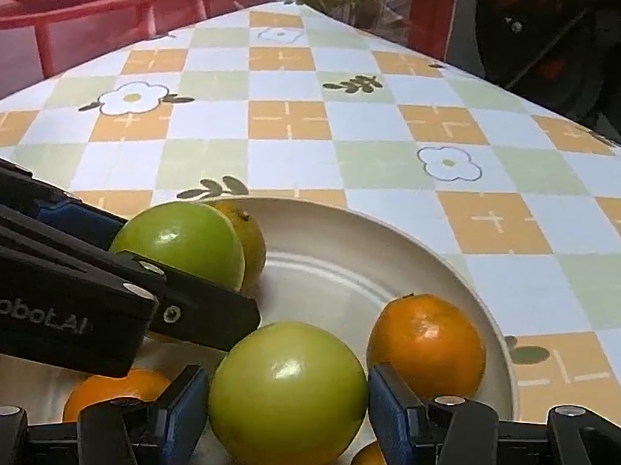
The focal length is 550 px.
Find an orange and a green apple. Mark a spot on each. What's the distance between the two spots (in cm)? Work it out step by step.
Orange: pixel (422, 336), depth ~ 18.2 cm
Green apple: pixel (290, 389), depth ~ 13.1 cm
Difference across the image ~ 4.5 cm
Depth difference = 18.2 - 13.1 = 5.1 cm
Distance = sqrt(difference across the image**2 + depth difference**2) = sqrt(4.5**2 + 5.1**2) = 6.8 cm
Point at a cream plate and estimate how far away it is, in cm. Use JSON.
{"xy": [335, 266], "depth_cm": 25.5}
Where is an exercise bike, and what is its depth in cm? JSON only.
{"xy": [570, 22], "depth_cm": 98.4}
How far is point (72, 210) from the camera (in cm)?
18.0
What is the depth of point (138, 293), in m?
0.109
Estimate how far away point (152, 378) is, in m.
0.178
